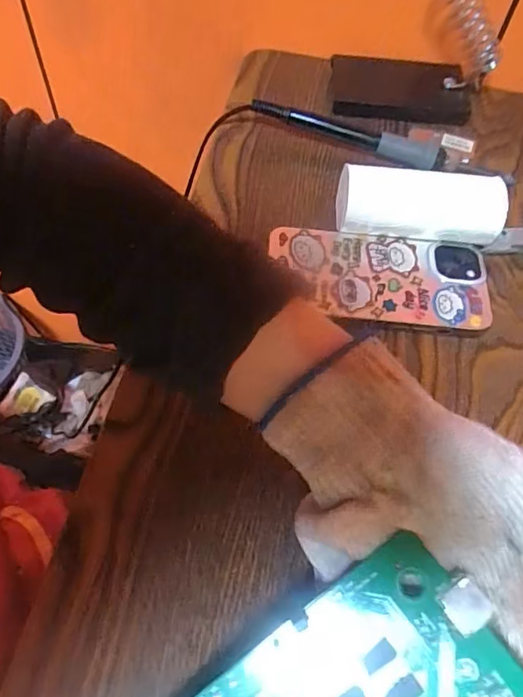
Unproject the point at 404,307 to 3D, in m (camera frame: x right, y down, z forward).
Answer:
(0.089, -0.026, 0.330)

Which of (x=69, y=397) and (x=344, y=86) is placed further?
(x=69, y=397)

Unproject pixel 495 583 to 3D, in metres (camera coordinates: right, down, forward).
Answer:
(0.089, 0.090, 0.203)

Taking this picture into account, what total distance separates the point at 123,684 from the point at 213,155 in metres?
0.346

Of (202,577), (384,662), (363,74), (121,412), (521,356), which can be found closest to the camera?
(384,662)

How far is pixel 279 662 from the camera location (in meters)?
0.201

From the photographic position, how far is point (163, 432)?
288 mm

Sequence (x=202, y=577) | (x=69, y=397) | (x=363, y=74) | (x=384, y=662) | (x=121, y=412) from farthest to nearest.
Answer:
(x=69, y=397) > (x=363, y=74) > (x=121, y=412) > (x=202, y=577) > (x=384, y=662)

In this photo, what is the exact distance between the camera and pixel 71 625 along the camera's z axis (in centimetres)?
24.4

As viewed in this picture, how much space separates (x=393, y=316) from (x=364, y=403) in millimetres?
140

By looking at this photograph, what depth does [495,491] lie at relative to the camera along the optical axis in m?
0.180

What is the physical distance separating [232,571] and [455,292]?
8.45 inches

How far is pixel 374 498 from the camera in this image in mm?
197

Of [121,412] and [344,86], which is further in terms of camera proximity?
[344,86]

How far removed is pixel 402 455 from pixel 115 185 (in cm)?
18.2

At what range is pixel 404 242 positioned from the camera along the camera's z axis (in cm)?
35.5

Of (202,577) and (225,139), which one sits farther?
(225,139)

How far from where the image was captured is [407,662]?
19.3cm

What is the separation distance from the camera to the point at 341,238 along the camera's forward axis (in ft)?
1.158

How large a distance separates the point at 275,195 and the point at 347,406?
0.228 meters

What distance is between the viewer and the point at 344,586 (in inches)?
8.07

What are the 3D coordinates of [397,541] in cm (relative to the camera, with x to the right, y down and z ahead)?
(5.3, 7.5, 20.6)

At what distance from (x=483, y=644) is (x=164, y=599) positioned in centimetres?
14.1
